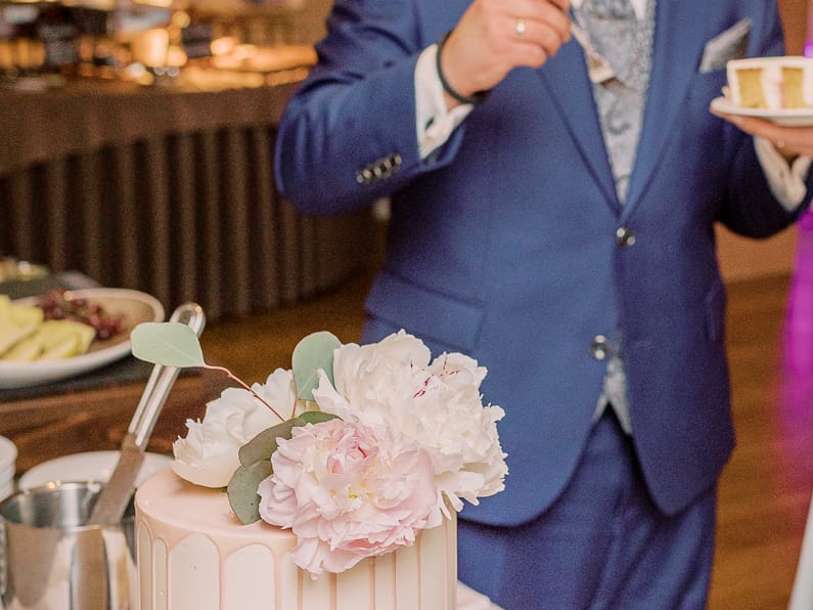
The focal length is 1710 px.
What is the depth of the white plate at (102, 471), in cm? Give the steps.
Edges: (28, 469), (168, 467)
True size across the line of sight ~ 13.9 cm
Size in the image = sqrt((168 - 28)**2 + (469 - 467)**2) = 140 px
Distance = focal length * true size / size in the image = 1710 * 13.9 / 140 = 169.8 cm
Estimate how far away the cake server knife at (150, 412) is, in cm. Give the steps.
Edges: (187, 303), (92, 525)
True size across the line of sight ~ 20.9 cm
Size in the image = sqrt((187 - 92)**2 + (525 - 303)**2) = 241 px
Distance = focal length * true size / size in the image = 1710 * 20.9 / 241 = 148.3 cm
